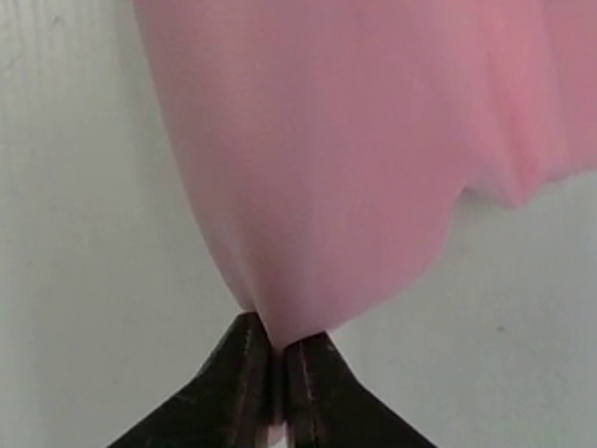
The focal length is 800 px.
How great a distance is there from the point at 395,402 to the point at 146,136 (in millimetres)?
131

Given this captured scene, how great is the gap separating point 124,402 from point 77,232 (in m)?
0.065

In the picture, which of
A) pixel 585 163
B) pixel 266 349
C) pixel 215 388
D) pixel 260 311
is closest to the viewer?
pixel 215 388

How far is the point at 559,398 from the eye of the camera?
0.981 feet

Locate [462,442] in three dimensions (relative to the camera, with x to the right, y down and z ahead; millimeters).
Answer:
(61, 82, 301)

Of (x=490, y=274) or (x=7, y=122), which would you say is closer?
(x=7, y=122)

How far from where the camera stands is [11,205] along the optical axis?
0.853ft

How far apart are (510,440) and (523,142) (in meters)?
0.118

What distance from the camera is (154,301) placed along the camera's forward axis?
0.274 m

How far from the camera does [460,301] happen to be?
11.17 inches

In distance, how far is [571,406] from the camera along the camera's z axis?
0.987 ft

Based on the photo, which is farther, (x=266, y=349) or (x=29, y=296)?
(x=29, y=296)

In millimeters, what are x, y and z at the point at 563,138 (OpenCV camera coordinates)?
(86, -27, 260)

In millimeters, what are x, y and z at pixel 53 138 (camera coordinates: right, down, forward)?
(-79, -27, 255)

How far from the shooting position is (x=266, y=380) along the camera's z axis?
106mm

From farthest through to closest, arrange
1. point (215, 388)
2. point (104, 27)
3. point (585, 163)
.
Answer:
point (585, 163), point (104, 27), point (215, 388)

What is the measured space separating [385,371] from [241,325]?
0.165m

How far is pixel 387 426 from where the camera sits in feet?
0.293

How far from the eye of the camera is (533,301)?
28.6 centimetres

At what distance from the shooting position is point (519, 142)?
0.255 metres

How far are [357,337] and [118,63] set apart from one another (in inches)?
4.89

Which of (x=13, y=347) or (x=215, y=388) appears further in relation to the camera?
(x=13, y=347)

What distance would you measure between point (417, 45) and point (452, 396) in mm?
134
